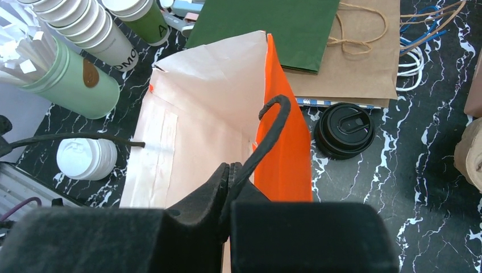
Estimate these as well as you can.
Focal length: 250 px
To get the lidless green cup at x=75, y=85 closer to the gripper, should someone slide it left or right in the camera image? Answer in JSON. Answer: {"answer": "right"}
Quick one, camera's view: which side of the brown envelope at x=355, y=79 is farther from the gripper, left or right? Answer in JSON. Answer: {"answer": "right"}
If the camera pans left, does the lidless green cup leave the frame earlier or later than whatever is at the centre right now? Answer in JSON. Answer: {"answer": "later"}
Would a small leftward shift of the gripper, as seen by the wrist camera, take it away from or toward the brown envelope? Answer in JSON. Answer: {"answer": "away from"}
